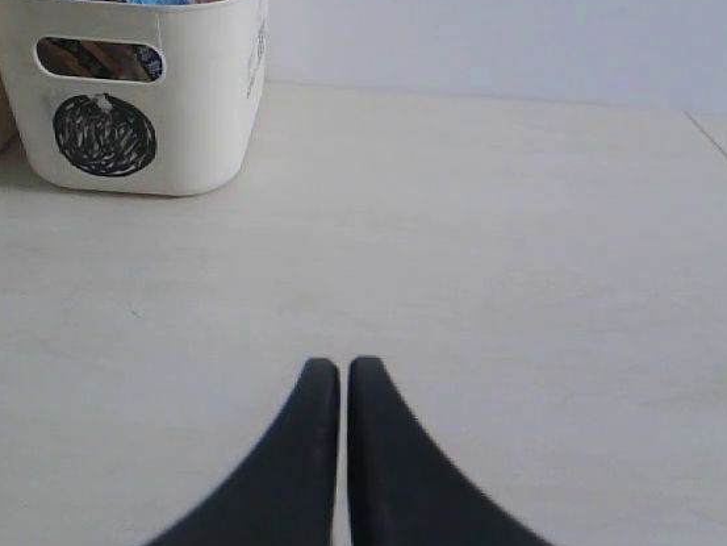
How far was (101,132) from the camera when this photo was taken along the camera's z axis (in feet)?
1.402

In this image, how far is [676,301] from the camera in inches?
16.81

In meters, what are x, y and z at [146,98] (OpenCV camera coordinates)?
(-0.140, -0.113, 0.410)

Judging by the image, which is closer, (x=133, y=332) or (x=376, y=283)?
(x=133, y=332)

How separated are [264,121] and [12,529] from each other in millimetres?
392

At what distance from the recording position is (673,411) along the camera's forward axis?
1.165ft

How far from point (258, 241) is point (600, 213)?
0.860 feet

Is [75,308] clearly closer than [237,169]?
Yes

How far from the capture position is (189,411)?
12.94 inches

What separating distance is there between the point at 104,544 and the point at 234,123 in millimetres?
285

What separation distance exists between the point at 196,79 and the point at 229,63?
26 mm

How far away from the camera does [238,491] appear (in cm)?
7.6

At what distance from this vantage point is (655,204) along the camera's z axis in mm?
521

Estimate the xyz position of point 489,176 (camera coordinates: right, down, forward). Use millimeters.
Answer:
(104, -79, 533)

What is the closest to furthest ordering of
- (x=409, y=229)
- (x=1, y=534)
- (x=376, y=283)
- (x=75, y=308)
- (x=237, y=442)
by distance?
(x=1, y=534), (x=237, y=442), (x=75, y=308), (x=376, y=283), (x=409, y=229)

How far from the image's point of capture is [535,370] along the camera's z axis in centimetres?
36.9

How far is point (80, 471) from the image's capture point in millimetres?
299

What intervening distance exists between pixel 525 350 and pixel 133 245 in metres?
0.257

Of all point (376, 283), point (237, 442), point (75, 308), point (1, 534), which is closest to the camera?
point (1, 534)

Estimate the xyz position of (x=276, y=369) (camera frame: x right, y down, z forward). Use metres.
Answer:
(-0.047, 0.052, 0.353)

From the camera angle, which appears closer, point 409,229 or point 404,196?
point 409,229

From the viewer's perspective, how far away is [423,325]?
389 mm

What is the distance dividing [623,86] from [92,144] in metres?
0.502
